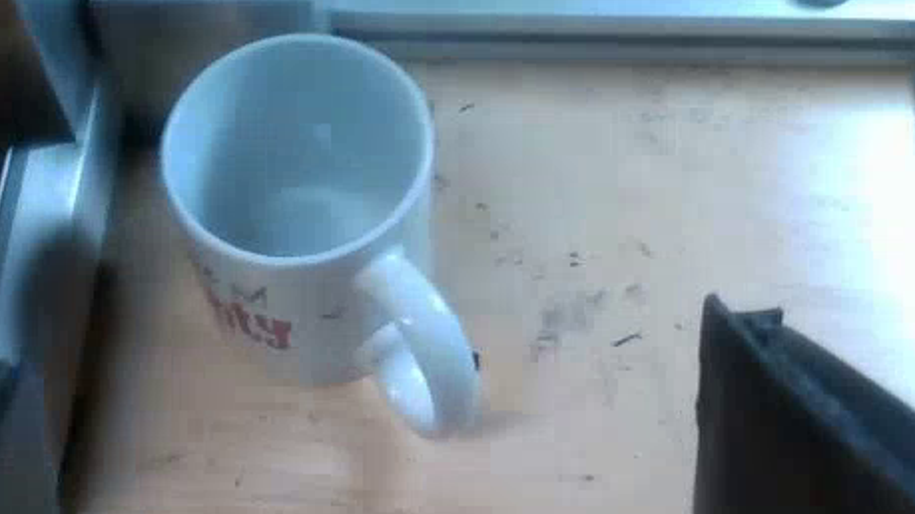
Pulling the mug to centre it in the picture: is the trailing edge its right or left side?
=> left
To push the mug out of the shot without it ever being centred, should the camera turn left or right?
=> right
